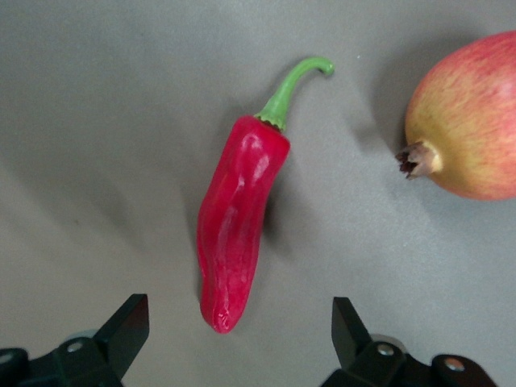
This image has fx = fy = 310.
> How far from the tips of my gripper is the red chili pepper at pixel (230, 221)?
5.1cm
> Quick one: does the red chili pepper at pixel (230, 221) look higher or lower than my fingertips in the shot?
higher
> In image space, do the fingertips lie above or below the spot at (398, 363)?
above
